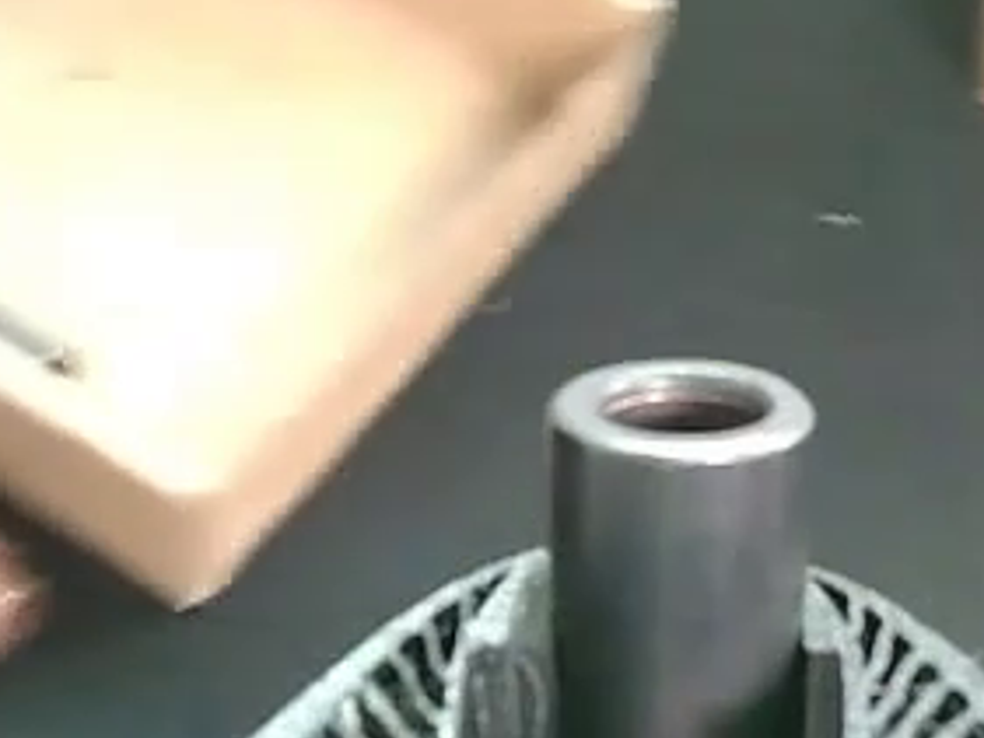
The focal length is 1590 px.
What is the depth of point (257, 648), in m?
0.29
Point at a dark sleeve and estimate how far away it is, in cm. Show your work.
Position in the image: (677, 673)
Edges: (551, 626), (800, 626)
Size in pixels = 800 − 551 = 249 px
Physical size ≈ 1.9 cm
Depth = focal length × physical size / size in pixels = 1590 × 1.9 / 249 = 12.1 cm
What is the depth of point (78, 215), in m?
0.33
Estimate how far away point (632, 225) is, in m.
0.38
